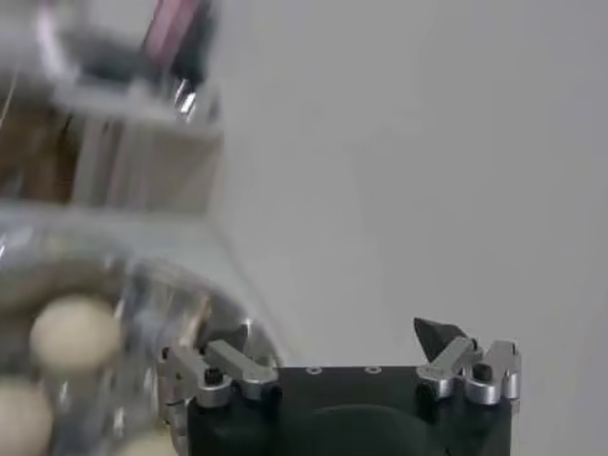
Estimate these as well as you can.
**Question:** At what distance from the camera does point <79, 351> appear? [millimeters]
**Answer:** ~384 mm

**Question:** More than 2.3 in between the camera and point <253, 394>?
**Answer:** yes

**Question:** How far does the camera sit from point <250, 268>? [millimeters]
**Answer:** ~863 mm

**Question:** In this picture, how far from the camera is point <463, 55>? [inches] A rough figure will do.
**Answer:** ~20 in

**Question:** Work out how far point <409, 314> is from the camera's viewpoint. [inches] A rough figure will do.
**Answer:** ~22 in

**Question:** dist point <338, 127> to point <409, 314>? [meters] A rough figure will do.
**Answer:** ~0.32 m

